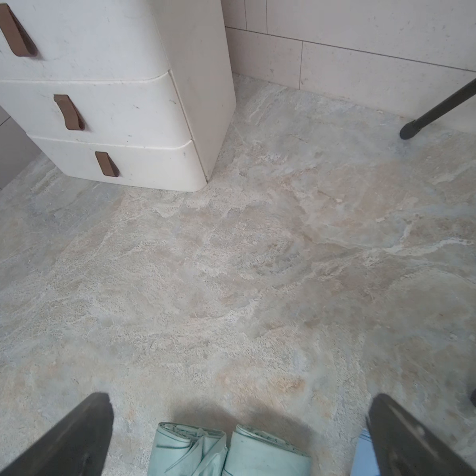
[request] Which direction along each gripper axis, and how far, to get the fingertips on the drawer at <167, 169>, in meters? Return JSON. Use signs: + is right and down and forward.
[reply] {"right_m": -0.101, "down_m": -0.016, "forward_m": 0.321}
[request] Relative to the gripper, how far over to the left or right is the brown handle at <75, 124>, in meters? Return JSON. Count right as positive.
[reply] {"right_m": -0.206}
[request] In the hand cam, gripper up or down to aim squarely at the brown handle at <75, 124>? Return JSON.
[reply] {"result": "up"}
